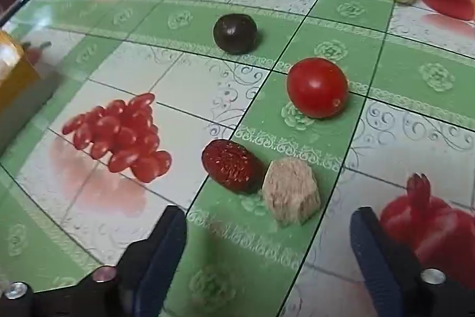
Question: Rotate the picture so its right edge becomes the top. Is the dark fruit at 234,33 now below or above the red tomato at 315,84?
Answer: below

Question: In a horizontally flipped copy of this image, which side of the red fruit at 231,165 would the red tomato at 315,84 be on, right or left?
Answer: left

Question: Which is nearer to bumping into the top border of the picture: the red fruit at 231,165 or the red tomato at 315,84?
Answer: the red tomato

